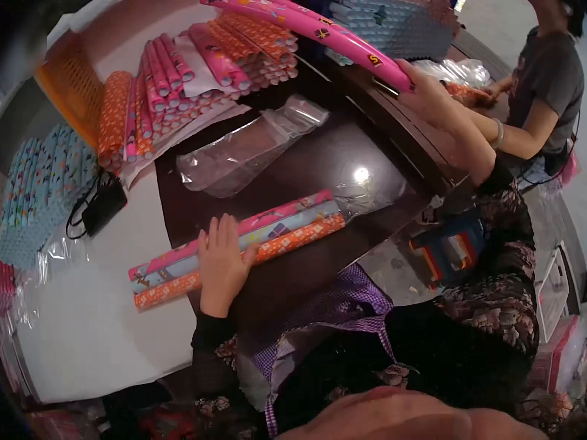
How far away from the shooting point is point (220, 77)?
1.327 ft

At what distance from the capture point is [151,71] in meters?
0.42

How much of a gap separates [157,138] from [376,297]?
717 mm

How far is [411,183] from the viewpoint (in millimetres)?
518

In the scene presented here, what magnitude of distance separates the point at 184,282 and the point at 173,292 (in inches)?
1.37

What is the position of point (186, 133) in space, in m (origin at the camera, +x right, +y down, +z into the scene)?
(-0.286, -0.229, 0.519)

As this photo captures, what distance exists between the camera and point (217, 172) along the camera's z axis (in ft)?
1.59

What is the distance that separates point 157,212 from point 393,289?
1.20 m

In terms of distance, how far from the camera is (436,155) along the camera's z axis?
0.44 metres

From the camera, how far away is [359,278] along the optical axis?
0.58 metres

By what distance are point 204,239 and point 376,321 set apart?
1.063 feet

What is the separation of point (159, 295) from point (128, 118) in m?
0.52

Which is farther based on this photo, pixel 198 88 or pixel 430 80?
pixel 198 88

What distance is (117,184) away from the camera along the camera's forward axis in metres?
0.46

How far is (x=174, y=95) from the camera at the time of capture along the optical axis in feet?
1.32

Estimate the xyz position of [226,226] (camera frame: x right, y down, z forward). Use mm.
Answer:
(-124, 11, 407)

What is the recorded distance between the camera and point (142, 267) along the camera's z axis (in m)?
0.38

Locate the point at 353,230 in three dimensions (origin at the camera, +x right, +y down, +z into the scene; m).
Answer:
(0.156, 0.026, 0.573)

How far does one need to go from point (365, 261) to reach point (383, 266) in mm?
111
